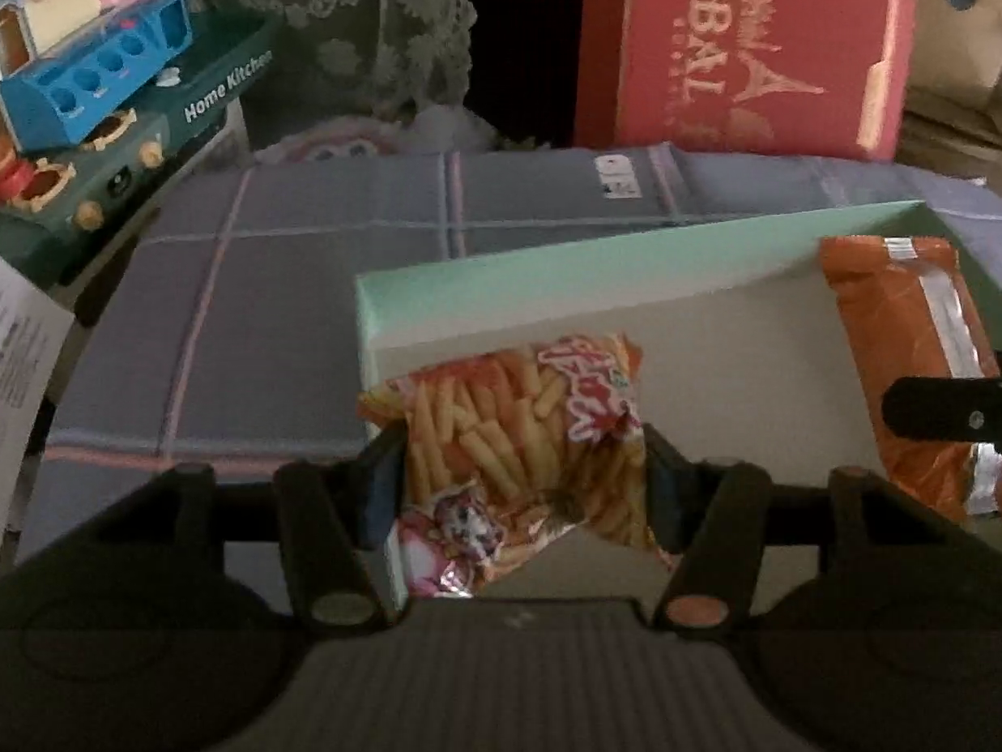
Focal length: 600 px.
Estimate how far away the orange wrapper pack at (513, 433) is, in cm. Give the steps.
Actual span ≈ 4.6 cm
Edge pixels: (491, 353), (544, 546)
Span in the image = √((544 - 491)² + (546 - 353)²) = 200 px
Distance = focal length · actual span / span in the image = 600 · 4.6 / 200 = 13.8 cm
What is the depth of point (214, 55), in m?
0.684
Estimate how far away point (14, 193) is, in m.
0.459
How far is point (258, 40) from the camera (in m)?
0.732
